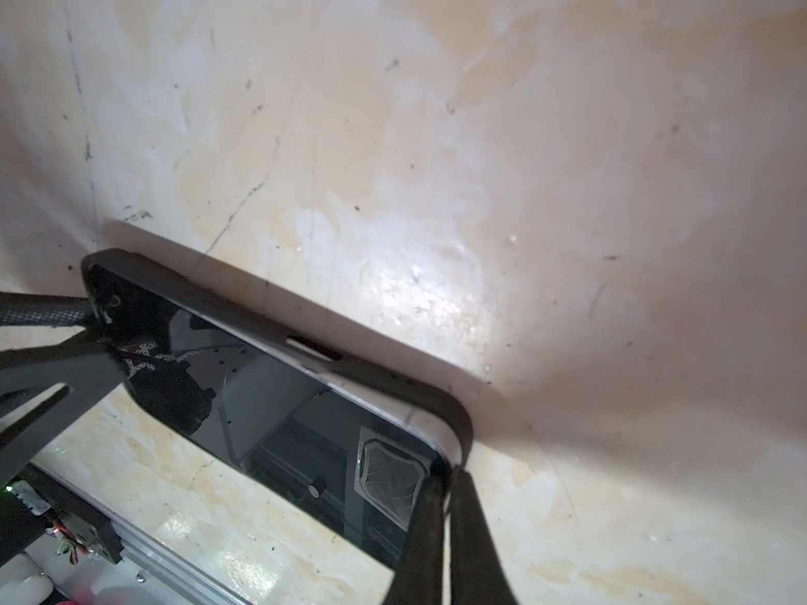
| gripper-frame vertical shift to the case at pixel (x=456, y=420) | Up by 0.02 m. |
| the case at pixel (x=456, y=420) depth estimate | 0.10 m. |
